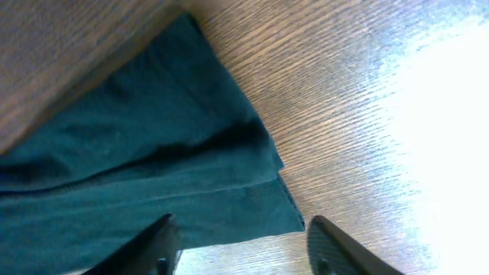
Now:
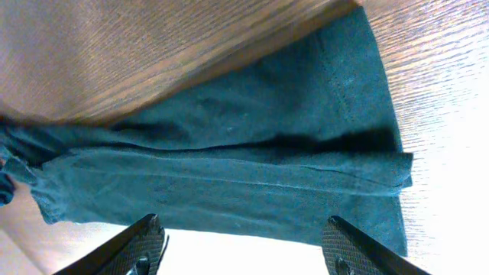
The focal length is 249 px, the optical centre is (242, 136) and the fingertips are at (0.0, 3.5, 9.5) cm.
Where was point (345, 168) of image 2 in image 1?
[222, 164]
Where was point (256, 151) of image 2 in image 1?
[139, 168]
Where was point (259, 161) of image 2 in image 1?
[145, 177]
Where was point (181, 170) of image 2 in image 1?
[75, 205]
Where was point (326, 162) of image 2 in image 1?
[204, 163]
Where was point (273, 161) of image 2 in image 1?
[157, 173]
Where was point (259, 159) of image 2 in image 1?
[144, 174]
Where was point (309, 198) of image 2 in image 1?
[208, 201]
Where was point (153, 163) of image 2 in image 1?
[42, 206]
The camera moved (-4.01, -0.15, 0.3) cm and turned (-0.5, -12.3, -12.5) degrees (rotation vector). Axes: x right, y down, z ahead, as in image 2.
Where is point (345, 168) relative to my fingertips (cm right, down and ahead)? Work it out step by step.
Same point in image 1: (222, 164)
Lens distortion: small
Without the rotation = (222, 164) rotated by (0.5, 12.3, 12.5) degrees = (270, 163)
Disparity in x = 270 - 345 = -75 px
Pixels from centre = 270 - 242 = 28 px
Depth = (focal length * move right - pixels from centre * move ahead) / disparity = (249 * (-4.01) - 28 * 0.3) / (-75) = (-998.49 - 8.4) / (-75) = -1006.89 / (-75) = 13.4 cm
Right of the camera = (x - centre x) * depth / focal length = (345 - 242) * 13.4 / 249 = 5.5 cm
Down from the camera = (y - centre y) * depth / focal length = (168 - 136) * 13.4 / 249 = 1.7 cm
Offset = (right, down, depth) - fingertips = (5.5, 1.7, 13.4) - (0.0, 3.5, 9.5) = (5.5, -1.8, 3.9) cm
Would closing now pinch that exact spot? no
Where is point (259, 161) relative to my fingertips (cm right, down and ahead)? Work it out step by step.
Same point in image 1: (145, 177)
Lens distortion: small
Without the rotation = (145, 177) rotated by (0.5, 12.3, 12.5) degrees = (197, 157)
Disparity in x = 197 - 259 = -62 px
Pixels from centre = 197 - 242 = -45 px
Depth = (focal length * move right - pixels from centre * move ahead) / disparity = (249 * (-4.01) - (-45) * 0.3) / (-62) = (-998.49 - (-13.5)) / (-62) = -984.99 / (-62) = 15.9 cm
Right of the camera = (x - centre x) * depth / focal length = (259 - 242) * 15.9 / 249 = 1.1 cm
Down from the camera = (y - centre y) * depth / focal length = (161 - 136) * 15.9 / 249 = 1.6 cm
Offset = (right, down, depth) - fingertips = (1.1, 1.6, 15.9) - (0.0, 3.5, 9.5) = (1.1, -1.9, 6.4) cm
Would closing now pinch that exact spot? no
